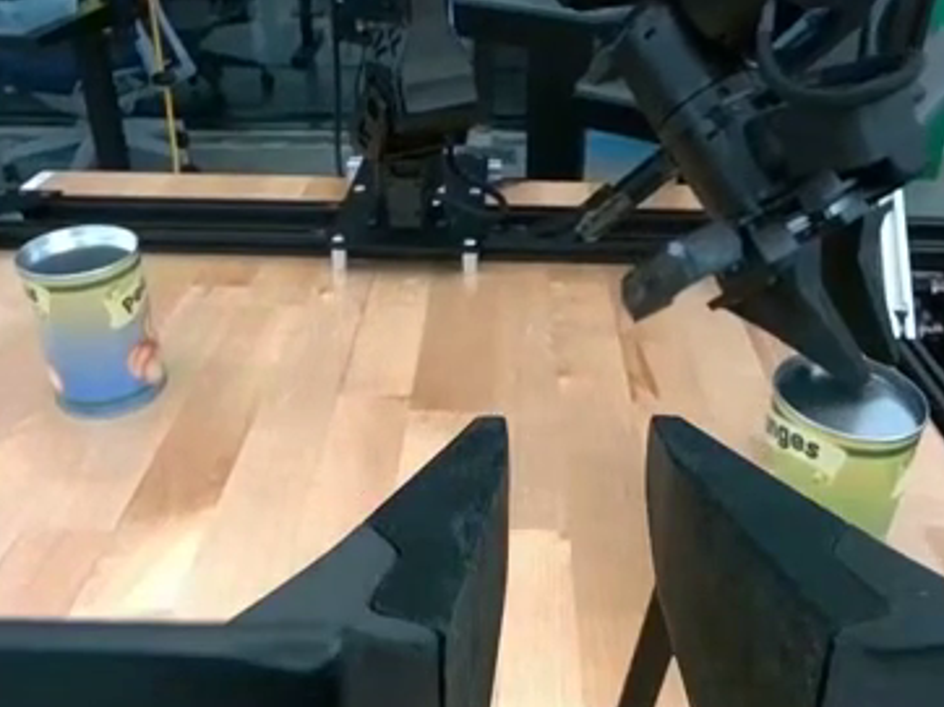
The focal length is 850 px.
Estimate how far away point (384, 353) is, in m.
0.584
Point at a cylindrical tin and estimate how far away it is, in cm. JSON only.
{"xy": [79, 262], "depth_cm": 49.1}
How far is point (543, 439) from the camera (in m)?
0.507
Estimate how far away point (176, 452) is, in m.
0.487
